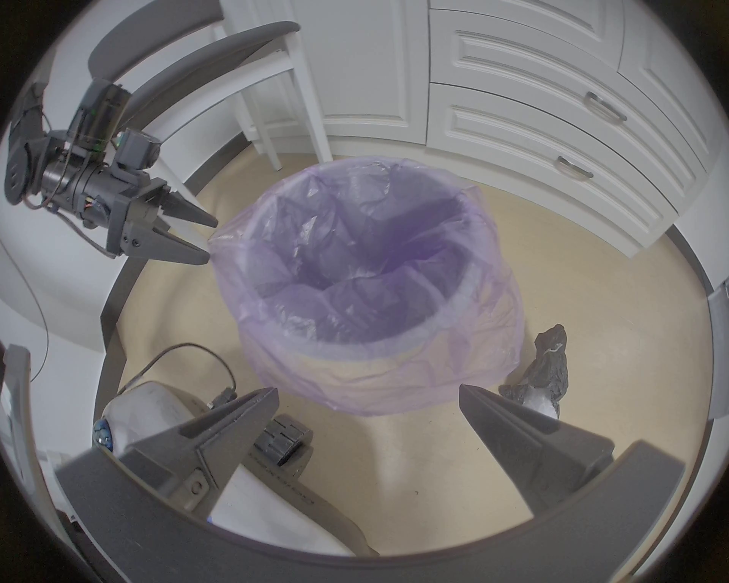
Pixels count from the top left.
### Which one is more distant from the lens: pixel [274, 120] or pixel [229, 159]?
Pixel [229, 159] is farther.

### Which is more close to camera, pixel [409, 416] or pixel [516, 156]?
pixel [409, 416]

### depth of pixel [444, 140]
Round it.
Estimated at 42 centimetres.

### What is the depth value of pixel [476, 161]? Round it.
About 44 centimetres from the camera.

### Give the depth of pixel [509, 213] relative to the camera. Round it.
Roughly 44 centimetres.

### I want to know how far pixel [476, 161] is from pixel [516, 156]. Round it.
My estimate is 11 centimetres.

